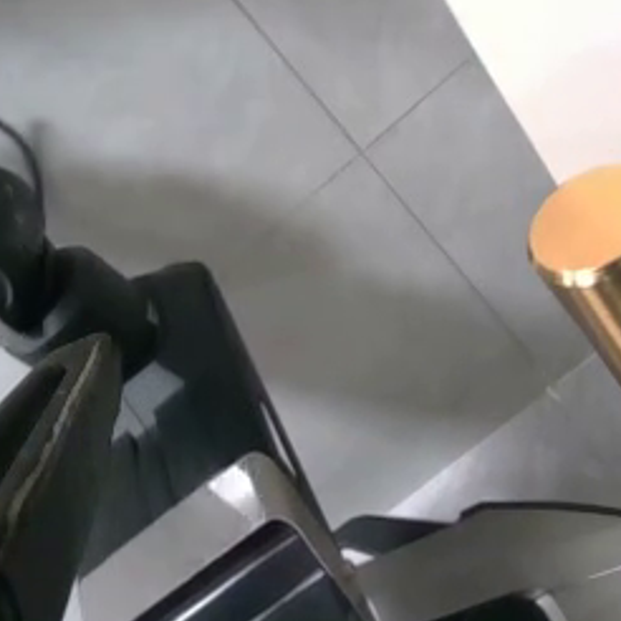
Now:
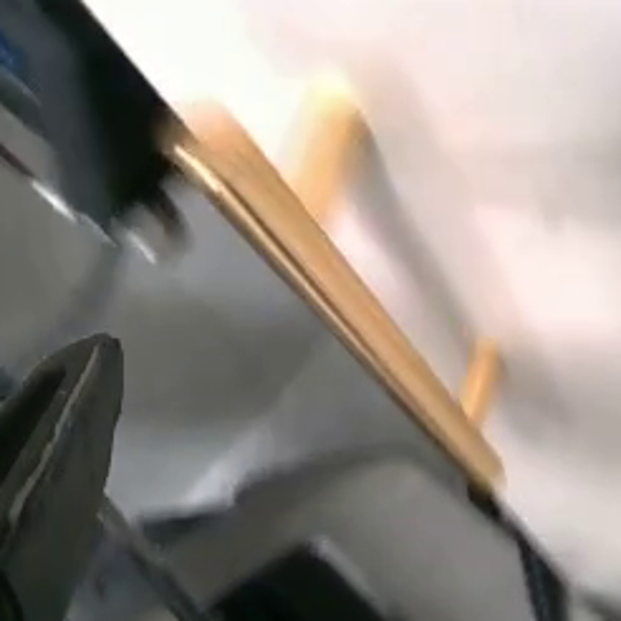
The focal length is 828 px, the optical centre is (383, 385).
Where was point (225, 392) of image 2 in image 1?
[490, 382]
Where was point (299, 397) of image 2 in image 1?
[566, 403]
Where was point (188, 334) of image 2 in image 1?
[465, 317]
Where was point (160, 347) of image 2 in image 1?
[435, 324]
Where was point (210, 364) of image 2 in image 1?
[482, 351]
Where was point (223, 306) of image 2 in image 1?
[508, 295]
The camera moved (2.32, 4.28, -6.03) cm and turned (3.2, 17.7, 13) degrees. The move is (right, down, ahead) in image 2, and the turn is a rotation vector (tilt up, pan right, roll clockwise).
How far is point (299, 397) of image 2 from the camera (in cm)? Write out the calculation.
In image 1: (566, 403)
Lens distortion: small
With the camera's turn undone = (566, 403) rotated by (-3.2, -17.7, -13) degrees = (314, 436)
Parallax in y = 436 - 397 = 39 px
Pixels from centre = 436 - 385 = 51 px
Depth = (focal length · move down - pixels from centre · move ahead) / parallax = (828 · 4.28 - 51 · (-6.03)) / 39 = (3543.84 - (-307.53)) / 39 = 3851.37 / 39 = 98.8 cm
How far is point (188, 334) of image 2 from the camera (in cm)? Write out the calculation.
In image 1: (465, 317)
Lens distortion: small
With the camera's turn undone = (465, 317) rotated by (-3.2, -17.7, -13) degrees = (196, 375)
Parallax in y = 375 - 334 = 41 px
Pixels from centre = 375 - 385 = -10 px
Depth = (focal length · move down - pixels from centre · move ahead) / parallax = (828 · 4.28 - (-10) · (-6.03)) / 41 = (3543.84 - 60.3) / 41 = 3483.54 / 41 = 85.0 cm
